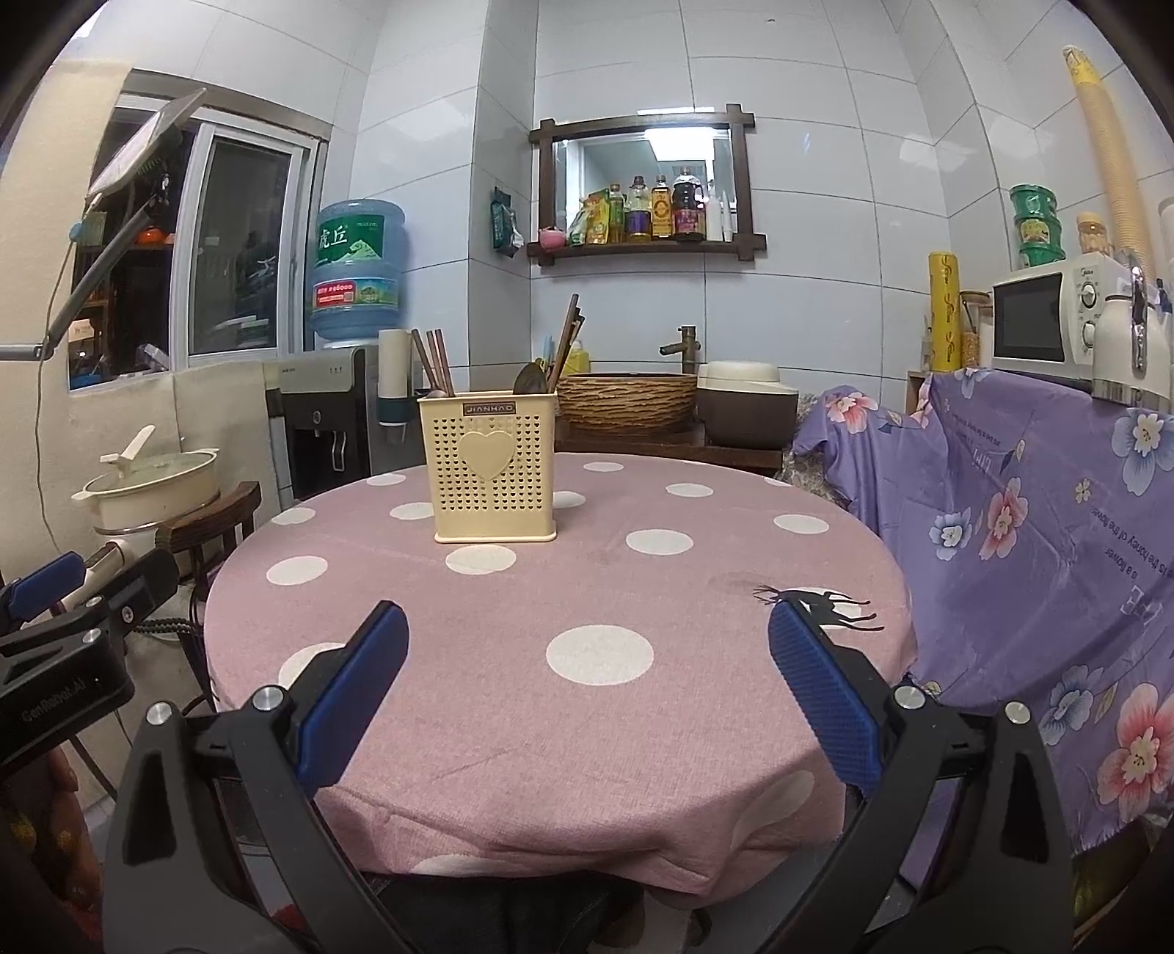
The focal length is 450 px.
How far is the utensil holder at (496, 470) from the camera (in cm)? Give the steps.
True span ≈ 13.2 cm
Edge pixels: (427, 468), (552, 466)
Apparent span = √((552 - 427)² + (468 - 466)²) = 125 px
Depth = focal length · true span / apparent span = 450 · 13.2 / 125 = 47.5 cm
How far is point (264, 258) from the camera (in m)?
0.98
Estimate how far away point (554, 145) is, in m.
1.30
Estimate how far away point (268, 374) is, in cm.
101.4
